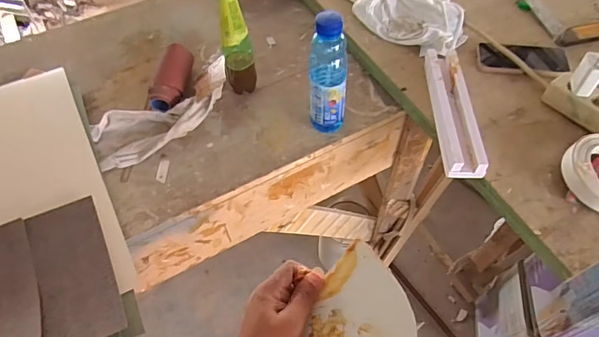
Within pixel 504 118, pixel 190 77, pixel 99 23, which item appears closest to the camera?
pixel 504 118

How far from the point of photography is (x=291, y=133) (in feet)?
2.607

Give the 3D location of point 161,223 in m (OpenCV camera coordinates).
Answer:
(-0.228, 0.091, 0.691)

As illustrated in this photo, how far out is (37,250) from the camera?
0.626 metres

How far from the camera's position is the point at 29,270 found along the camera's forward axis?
60.7 centimetres

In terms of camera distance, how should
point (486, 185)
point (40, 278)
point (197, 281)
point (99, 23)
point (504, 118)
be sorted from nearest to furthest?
point (40, 278) → point (486, 185) → point (504, 118) → point (99, 23) → point (197, 281)

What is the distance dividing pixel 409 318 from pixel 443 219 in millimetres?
1312

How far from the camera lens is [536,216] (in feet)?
2.122

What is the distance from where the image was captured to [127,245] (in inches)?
26.07

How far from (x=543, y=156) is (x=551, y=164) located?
22 millimetres

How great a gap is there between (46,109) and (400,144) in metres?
0.710

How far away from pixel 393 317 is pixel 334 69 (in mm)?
453

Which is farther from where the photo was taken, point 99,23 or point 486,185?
point 99,23

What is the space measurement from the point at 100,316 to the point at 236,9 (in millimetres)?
523

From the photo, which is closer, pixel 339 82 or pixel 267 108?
pixel 339 82

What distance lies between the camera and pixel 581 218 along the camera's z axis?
648mm

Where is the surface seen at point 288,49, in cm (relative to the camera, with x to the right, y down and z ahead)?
(-2.5, -25.9, 95.9)

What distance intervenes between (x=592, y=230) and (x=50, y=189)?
0.958 m

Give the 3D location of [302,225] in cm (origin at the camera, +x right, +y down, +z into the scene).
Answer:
(0.7, 13.8, 99.6)

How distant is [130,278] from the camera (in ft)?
2.023

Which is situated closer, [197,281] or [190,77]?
[190,77]

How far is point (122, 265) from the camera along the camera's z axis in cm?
62.1

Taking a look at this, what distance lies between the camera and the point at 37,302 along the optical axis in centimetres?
57.8
